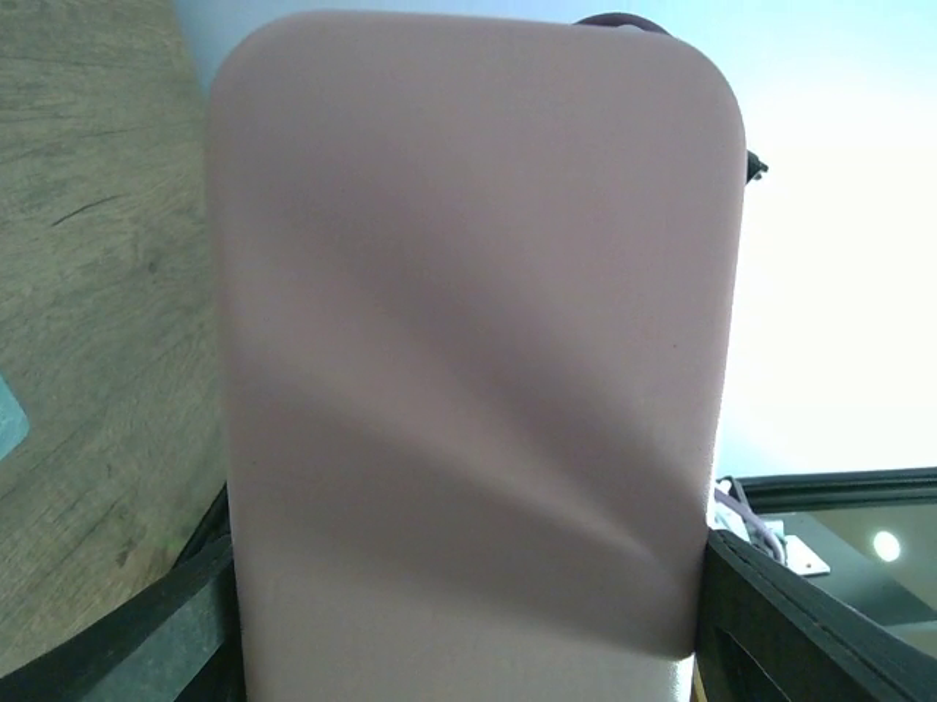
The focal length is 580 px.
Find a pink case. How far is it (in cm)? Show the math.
Position in the image: (476, 215)
Edge pixels: (224, 357), (725, 357)
Apparent size = 725 − 224 = 501 px
Physical size ≈ 6.8 cm
Depth = focal length × physical size ÷ apparent size = 580 × 6.8 ÷ 501 = 7.9 cm
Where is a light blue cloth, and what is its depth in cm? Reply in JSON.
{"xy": [15, 424], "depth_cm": 27.5}
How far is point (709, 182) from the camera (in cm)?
7.4
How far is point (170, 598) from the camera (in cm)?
7.0
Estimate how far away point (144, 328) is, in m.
0.424
